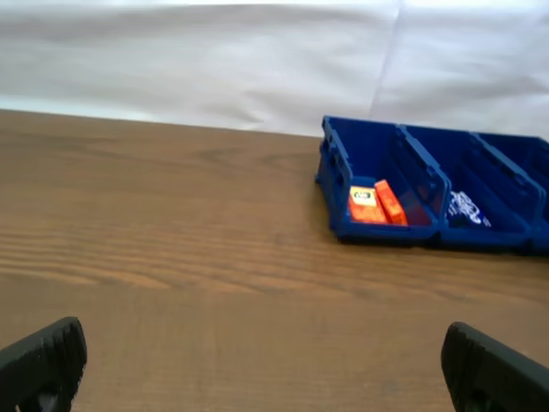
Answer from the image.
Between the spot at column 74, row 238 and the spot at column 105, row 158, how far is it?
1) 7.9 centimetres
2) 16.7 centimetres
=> 2)
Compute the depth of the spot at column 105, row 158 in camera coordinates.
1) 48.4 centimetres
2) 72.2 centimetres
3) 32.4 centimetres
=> 1)
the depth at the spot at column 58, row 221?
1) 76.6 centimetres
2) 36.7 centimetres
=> 2)
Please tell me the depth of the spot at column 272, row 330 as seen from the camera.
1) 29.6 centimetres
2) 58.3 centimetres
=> 1)
